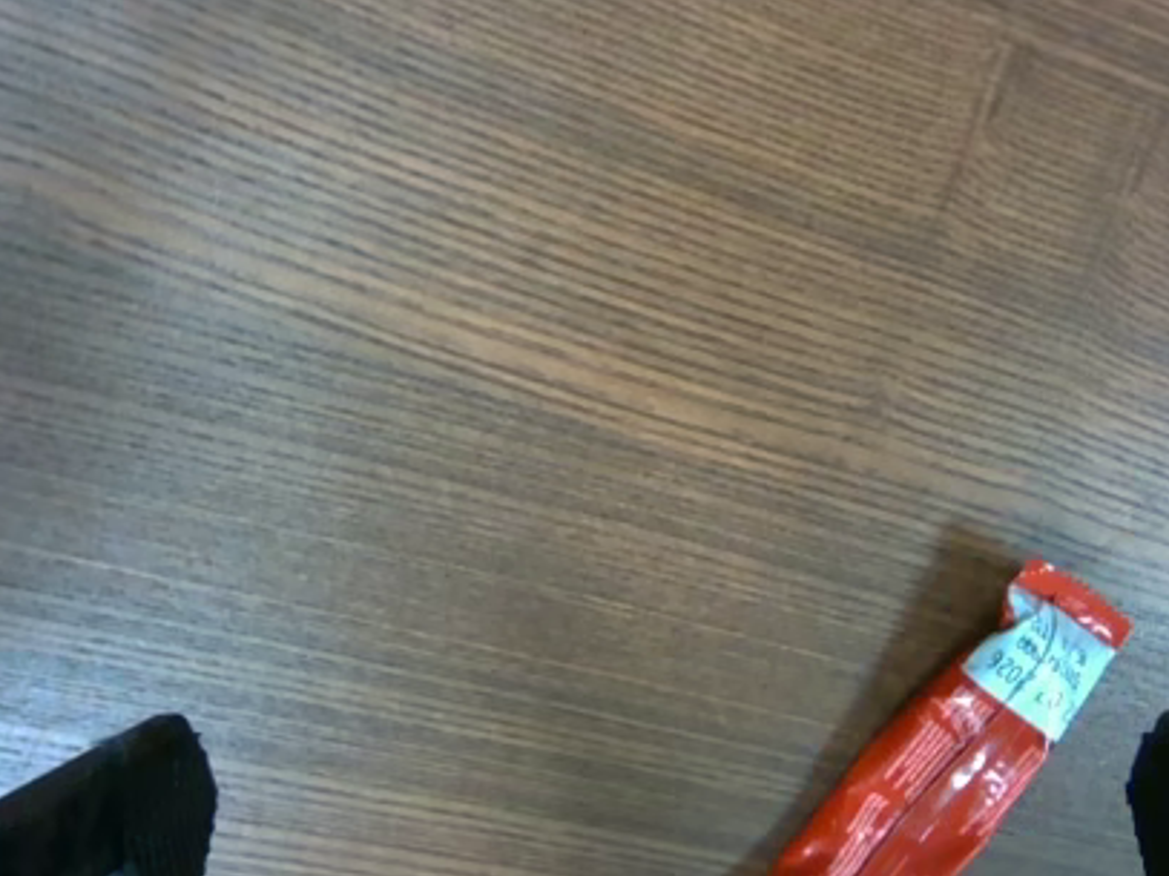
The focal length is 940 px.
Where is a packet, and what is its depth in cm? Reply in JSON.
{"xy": [934, 791], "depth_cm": 19.7}
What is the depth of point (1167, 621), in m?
0.215
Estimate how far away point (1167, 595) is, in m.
0.214
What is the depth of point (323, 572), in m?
0.184
